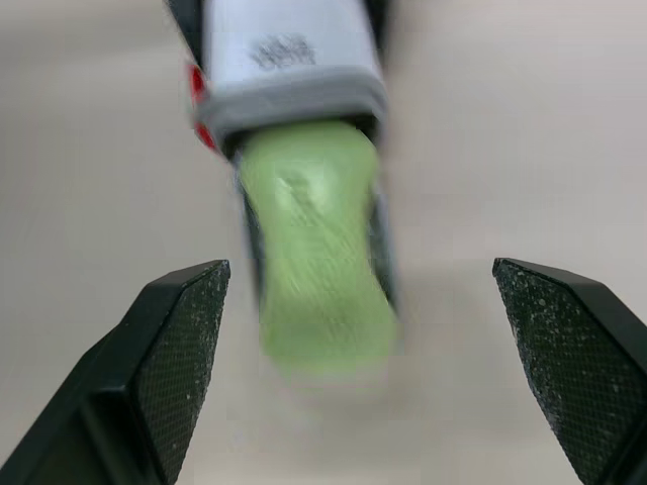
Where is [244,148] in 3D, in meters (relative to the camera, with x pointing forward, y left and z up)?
(0.131, 0.027, 0.032)

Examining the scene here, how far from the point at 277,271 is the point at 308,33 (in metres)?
0.08

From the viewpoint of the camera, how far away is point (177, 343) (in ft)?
0.23

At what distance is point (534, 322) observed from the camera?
8.5cm

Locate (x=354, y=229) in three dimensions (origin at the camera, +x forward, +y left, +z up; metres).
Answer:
(0.116, -0.008, 0.004)

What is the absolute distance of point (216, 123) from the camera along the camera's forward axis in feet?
0.42

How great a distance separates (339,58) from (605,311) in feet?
0.33

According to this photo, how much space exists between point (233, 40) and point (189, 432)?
4.60 inches

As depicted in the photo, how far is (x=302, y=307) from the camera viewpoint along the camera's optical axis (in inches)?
4.39

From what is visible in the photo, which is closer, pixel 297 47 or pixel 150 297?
pixel 150 297

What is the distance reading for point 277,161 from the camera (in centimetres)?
12.1

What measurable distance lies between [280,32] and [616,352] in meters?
0.12

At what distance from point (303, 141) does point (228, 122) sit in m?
0.03

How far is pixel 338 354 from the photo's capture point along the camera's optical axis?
0.11 m

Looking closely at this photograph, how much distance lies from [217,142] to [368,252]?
0.06 meters

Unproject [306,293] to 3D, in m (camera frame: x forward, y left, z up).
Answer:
(0.111, 0.005, -0.014)

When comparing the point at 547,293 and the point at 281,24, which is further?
the point at 281,24

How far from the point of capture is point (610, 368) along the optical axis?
0.205 ft

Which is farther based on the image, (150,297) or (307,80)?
(307,80)

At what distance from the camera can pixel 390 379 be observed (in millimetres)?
120

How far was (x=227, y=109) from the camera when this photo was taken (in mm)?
125
